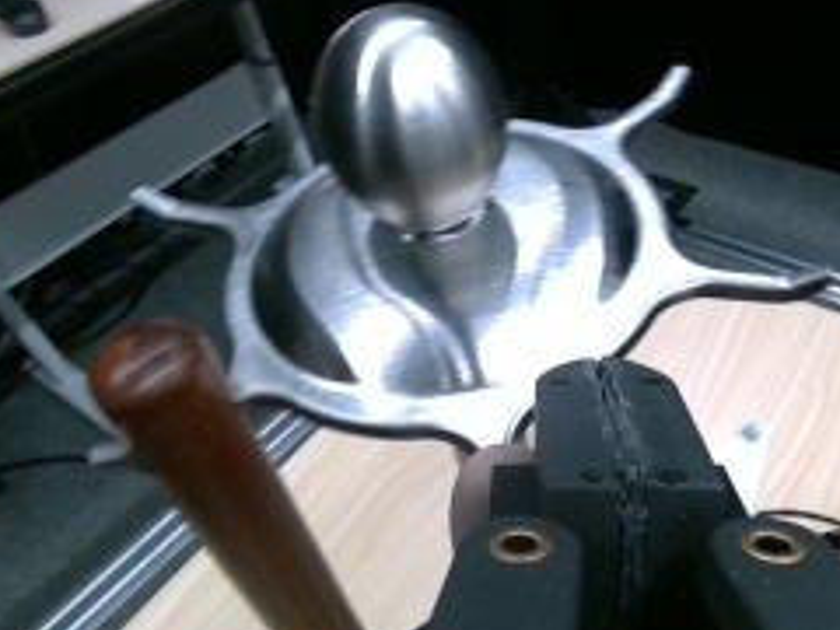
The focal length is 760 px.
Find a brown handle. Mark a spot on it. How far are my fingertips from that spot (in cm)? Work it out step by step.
Where the fingertips would meet: pixel (596, 425), depth ≈ 11.4 cm
Brown handle: pixel (159, 379), depth ≈ 9.9 cm
Ahead = object depth - fingertip depth = 9.9 - 11.4 = -1.5 cm
Right of the fingertips ≈ -5.8 cm
Down from the fingertips ≈ -0.7 cm
Straight-line distance = sqrt(ahead^2 + right^2 + down^2) = sqrt((-1.5)^2 + (-5.8)^2 + (-0.7)^2) = 6.0 cm
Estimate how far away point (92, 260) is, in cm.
198.3
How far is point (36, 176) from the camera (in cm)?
154.3
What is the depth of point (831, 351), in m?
0.62
